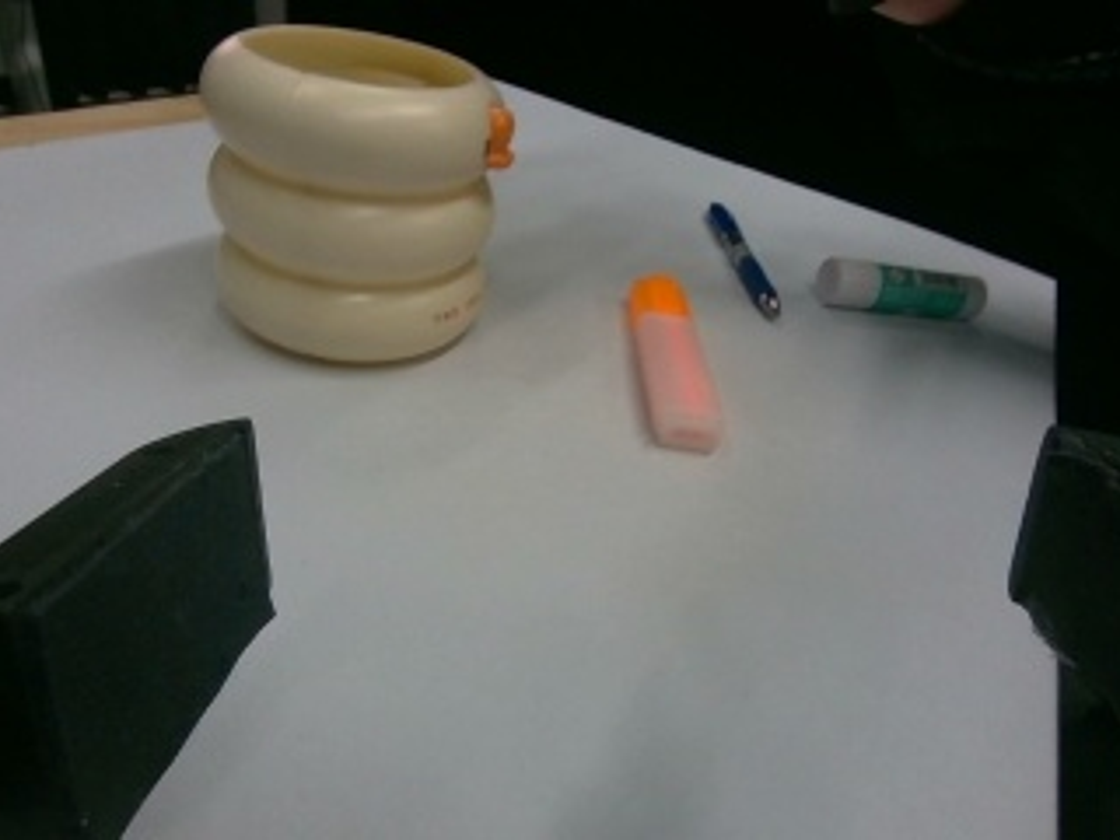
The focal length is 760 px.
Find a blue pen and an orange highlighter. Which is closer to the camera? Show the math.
Blue pen: at (719, 218), depth ≈ 47.9 cm
Orange highlighter: at (684, 407), depth ≈ 28.2 cm
Compare the depths: 28.2 < 47.9
Closer to the camera: orange highlighter
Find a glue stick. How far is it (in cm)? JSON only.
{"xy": [859, 285], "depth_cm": 40.8}
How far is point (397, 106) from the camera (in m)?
0.23
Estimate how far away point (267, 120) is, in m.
0.23
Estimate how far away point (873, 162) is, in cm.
106.7
